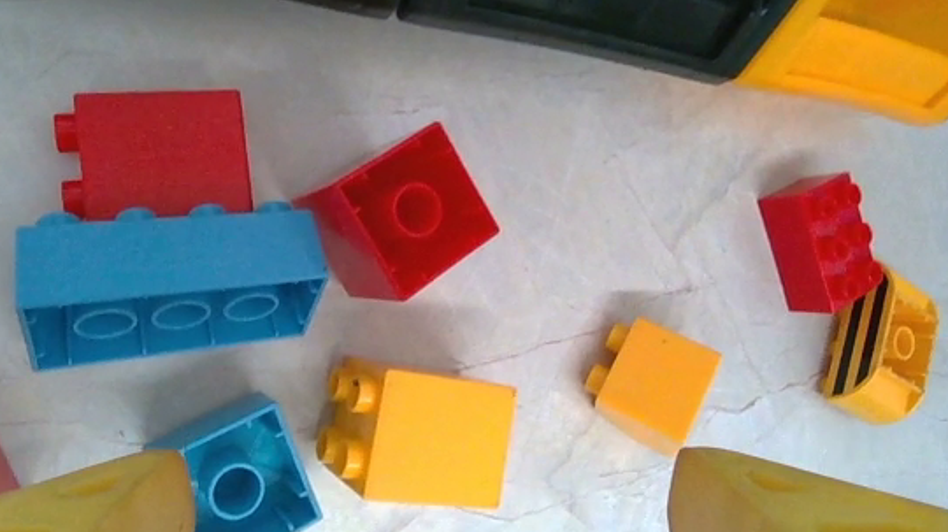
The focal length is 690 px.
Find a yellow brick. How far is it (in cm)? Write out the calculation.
Position in the image: (411, 436)
Opposite edges: (330, 423), (506, 455)
Size in the image = sqrt((506 - 330)^2 + (455 - 423)^2) = 179 px
Actual size: about 4.8 cm
Depth = focal length * actual size / size in the image = 690 * 4.8 / 179 = 18.5 cm
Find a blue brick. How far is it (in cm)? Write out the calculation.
Position in the image: (139, 285)
Opposite edges: (18, 296), (324, 255)
Size in the image = sqrt((324 - 18)^2 + (296 - 255)^2) = 309 px
Actual size: about 6.3 cm
Depth = focal length * actual size / size in the image = 690 * 6.3 / 309 = 14.1 cm
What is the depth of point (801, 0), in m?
0.212
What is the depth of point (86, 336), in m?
0.152
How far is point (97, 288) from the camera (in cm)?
14.0
